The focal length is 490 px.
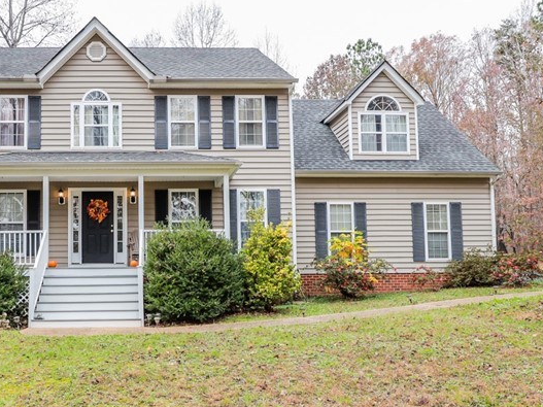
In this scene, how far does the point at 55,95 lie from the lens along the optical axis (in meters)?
13.2

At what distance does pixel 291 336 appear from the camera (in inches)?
324

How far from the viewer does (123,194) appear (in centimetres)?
1336

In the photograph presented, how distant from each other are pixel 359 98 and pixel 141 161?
7.67 metres

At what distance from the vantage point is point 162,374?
587 centimetres

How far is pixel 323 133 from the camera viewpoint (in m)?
17.4

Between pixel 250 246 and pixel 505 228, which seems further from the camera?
pixel 505 228

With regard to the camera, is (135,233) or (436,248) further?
(436,248)

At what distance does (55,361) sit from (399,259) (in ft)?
37.7

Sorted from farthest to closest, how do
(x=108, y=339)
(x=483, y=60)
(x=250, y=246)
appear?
(x=483, y=60)
(x=250, y=246)
(x=108, y=339)

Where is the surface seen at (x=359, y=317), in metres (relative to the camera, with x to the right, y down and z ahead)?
(1.61, 2.25, 9.96)

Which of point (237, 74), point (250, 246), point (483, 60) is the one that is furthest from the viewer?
point (483, 60)

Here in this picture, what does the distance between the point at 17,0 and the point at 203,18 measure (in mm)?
9815

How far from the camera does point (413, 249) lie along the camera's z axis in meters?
15.8

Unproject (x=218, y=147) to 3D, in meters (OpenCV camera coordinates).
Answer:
(-1.59, -1.58, 14.27)

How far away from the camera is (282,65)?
101 ft

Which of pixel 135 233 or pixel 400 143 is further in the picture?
pixel 400 143

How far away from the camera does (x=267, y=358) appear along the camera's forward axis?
6.85 metres

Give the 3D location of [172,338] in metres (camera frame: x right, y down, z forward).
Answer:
(-1.70, 2.31, 8.08)

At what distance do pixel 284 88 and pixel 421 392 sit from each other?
10756 mm

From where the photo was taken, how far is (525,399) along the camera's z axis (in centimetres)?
545

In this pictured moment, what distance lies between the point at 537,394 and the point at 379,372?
1529 millimetres

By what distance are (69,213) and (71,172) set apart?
190cm
